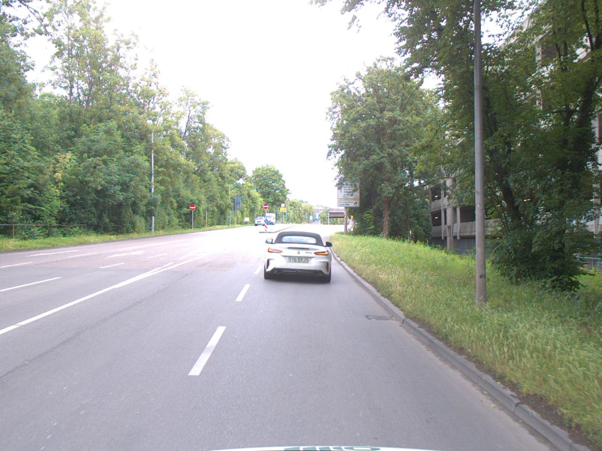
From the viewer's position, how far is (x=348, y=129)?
46.4 meters

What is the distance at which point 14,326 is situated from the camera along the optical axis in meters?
8.58

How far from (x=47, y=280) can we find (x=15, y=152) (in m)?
20.1

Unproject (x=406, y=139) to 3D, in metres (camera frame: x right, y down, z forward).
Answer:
(8.56, -6.66, 49.15)

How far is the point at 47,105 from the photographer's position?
43.5 m

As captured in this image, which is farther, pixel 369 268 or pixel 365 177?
pixel 365 177

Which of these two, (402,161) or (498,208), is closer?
(498,208)

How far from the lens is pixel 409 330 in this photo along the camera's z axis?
9.43 m

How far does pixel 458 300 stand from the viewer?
10.1 meters

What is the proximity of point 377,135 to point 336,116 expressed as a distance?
9786 millimetres

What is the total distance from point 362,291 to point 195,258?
440 inches

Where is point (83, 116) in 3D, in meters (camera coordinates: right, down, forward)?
(-17.07, -8.14, 47.62)

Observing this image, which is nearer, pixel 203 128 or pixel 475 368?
pixel 475 368

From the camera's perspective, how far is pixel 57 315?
977 centimetres

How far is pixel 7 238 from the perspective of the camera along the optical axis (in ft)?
97.3

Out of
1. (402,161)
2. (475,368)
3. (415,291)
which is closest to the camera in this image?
(475,368)

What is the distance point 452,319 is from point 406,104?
37647mm

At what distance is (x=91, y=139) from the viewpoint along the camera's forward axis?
148ft

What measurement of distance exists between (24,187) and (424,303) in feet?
84.5

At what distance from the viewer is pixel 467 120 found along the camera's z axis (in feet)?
53.1

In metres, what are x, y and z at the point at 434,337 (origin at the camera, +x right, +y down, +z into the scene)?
(1.81, 1.45, 8.25)

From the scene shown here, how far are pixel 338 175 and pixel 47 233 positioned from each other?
71.5 ft

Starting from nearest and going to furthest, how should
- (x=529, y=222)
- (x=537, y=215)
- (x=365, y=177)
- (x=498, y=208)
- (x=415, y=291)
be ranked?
(x=415, y=291), (x=537, y=215), (x=529, y=222), (x=498, y=208), (x=365, y=177)
